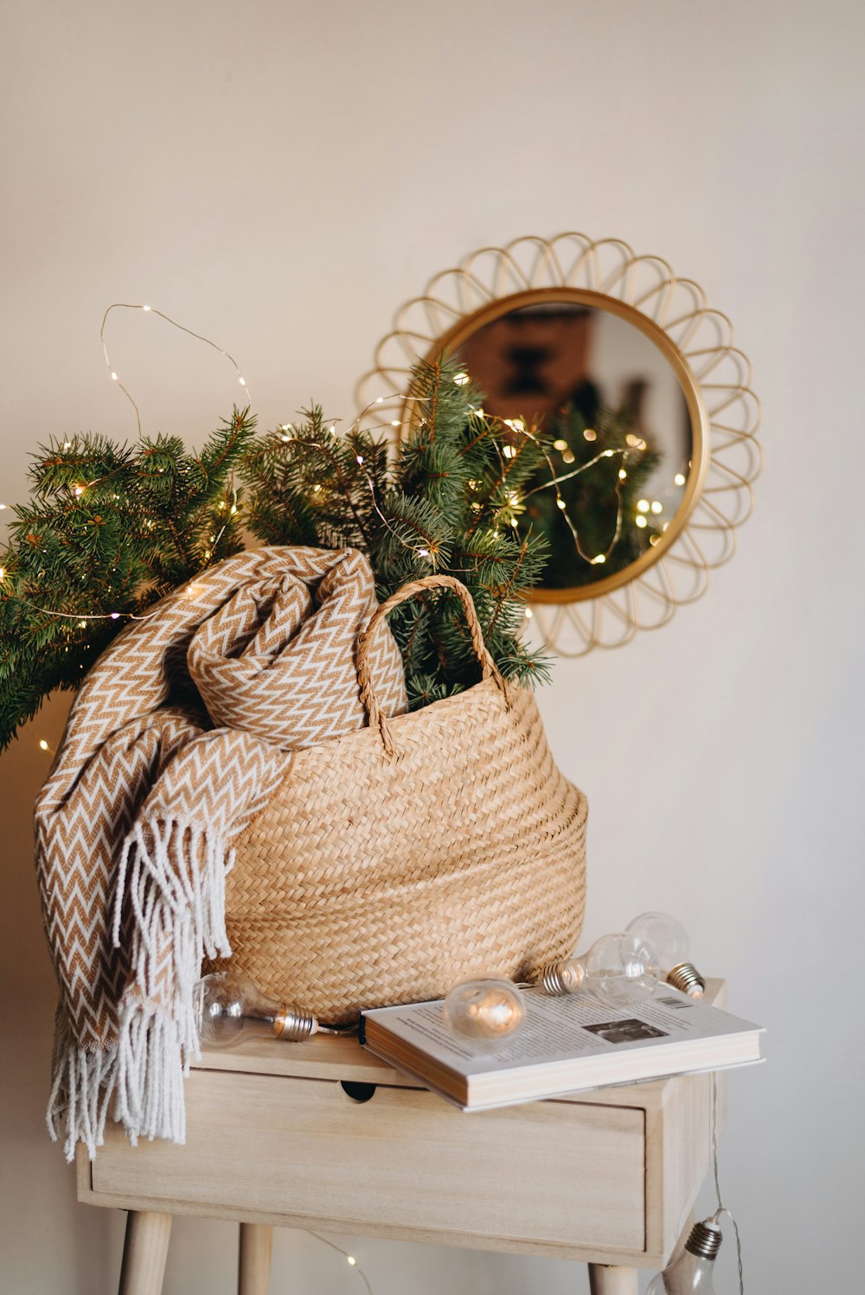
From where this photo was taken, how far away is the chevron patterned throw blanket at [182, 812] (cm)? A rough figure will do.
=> ~107 cm
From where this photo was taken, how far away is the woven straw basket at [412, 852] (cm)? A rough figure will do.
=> ~114 cm
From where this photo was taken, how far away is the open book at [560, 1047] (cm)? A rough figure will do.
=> ~105 cm
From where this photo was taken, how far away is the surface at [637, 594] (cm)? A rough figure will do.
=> ~158 cm
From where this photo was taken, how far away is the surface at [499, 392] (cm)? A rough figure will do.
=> ~160 cm
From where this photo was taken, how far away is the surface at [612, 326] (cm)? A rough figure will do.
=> ~156 cm
